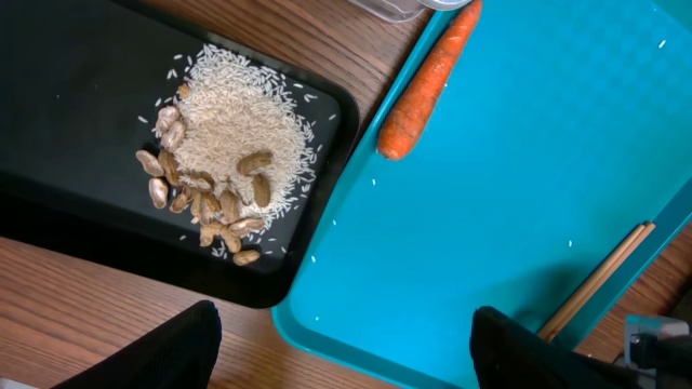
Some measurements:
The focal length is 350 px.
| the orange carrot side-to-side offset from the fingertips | right: 0.05 metres |
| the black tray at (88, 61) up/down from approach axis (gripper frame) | up: 0.05 metres |
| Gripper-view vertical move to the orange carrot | up |
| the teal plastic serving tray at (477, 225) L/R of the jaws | right |
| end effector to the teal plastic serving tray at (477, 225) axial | 0.20 metres |
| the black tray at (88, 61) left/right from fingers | left: 0.18 metres |
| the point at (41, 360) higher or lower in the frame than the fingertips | lower |
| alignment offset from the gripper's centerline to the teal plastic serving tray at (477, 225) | right: 0.12 metres / down: 0.09 metres |
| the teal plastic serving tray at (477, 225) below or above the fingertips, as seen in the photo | above |
